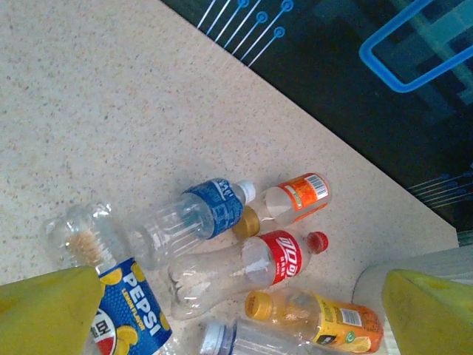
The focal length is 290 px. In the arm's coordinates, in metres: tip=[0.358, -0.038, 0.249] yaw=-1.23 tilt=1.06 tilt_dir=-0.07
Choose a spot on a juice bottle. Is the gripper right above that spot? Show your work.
Juice bottle: at (322, 319)
Spot straight below the gripper: (110, 302)
Error right in the image ≈ 0.236 m
Error up in the image ≈ -0.013 m
Image right, in the arm's axes = (cos(yaw), sin(yaw)) = (cos(-1.23), sin(-1.23)) = (0.334, -0.942)
Image up, in the arm's axes = (-sin(yaw), cos(yaw)) = (0.942, 0.334)
Move = error right · image right + error up · image up = 0.236 · (0.334, -0.942) + (-0.013) · (0.942, 0.334) = (0.067, -0.227) m
New position = tip + move = (0.358, -0.038) + (0.067, -0.227) = (0.425, -0.265) m
Length of the move = √(0.067² + (-0.227)²) = 0.237 m
Lined up (within 0.02 m)? 0.237 ≥ 0.02, so no
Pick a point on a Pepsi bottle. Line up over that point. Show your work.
Pepsi bottle: at (129, 314)
Spot straight below the gripper: (110, 302)
Error right in the image ≈ 0.016 m
Error up in the image ≈ -0.009 m
Image right, in the arm's axes = (cos(yaw), sin(yaw)) = (cos(-1.23), sin(-1.23)) = (0.334, -0.942)
Image up, in the arm's axes = (-sin(yaw), cos(yaw)) = (0.942, 0.334)
Move = error right · image right + error up · image up = 0.016 · (0.334, -0.942) + (-0.009) · (0.942, 0.334) = (-0.003, -0.018) m
New position = tip + move = (0.358, -0.038) + (-0.003, -0.018) = (0.355, -0.056) m
Length of the move = √((-0.003)² + (-0.018)²) = 0.018 m
Lined up to begin with (within 0.02 m)? 0.018 < 0.02, so yes
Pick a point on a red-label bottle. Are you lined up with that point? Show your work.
Red-label bottle: at (244, 270)
Spot straight below the gripper: (110, 302)
Error right in the image ≈ 0.135 m
Error up in the image ≈ 0.037 m
Image right, in the arm's axes = (cos(yaw), sin(yaw)) = (cos(-1.23), sin(-1.23)) = (0.334, -0.942)
Image up, in the arm's axes = (-sin(yaw), cos(yaw)) = (0.942, 0.334)
Move = error right · image right + error up · image up = 0.135 · (0.334, -0.942) + 0.037 · (0.942, 0.334) = (0.080, -0.115) m
New position = tip + move = (0.358, -0.038) + (0.080, -0.115) = (0.438, -0.153) m
Length of the move = √(0.080² + (-0.115)²) = 0.140 m
Lined up (within 0.02 m)? 0.140 ≥ 0.02, so no
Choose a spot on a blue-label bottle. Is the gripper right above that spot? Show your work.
Blue-label bottle: at (192, 222)
Spot straight below the gripper: (110, 302)
Error right in the image ≈ 0.065 m
Error up in the image ≈ 0.077 m
Image right, in the arm's axes = (cos(yaw), sin(yaw)) = (cos(-1.23), sin(-1.23)) = (0.334, -0.942)
Image up, in the arm's axes = (-sin(yaw), cos(yaw)) = (0.942, 0.334)
Move = error right · image right + error up · image up = 0.065 · (0.334, -0.942) + 0.077 · (0.942, 0.334) = (0.094, -0.036) m
New position = tip + move = (0.358, -0.038) + (0.094, -0.036) = (0.452, -0.074) m
Length of the move = √(0.094² + (-0.036)²) = 0.101 m
Lined up (within 0.02 m)? 0.101 ≥ 0.02, so no
